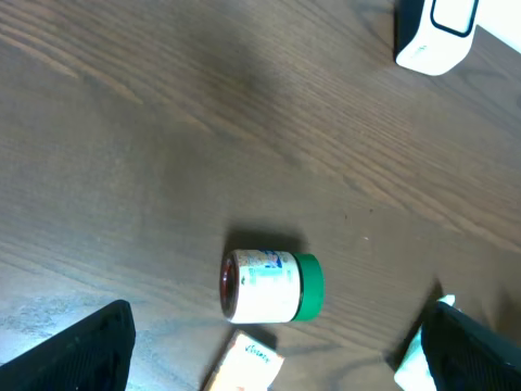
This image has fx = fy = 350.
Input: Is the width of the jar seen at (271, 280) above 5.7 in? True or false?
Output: false
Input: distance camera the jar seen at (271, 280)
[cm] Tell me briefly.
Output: The range from the camera to the jar seen at (271, 280) is 30.9 cm.
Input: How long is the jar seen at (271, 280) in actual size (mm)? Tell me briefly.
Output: Along its longest axis, the jar seen at (271, 280) measures 98 mm.
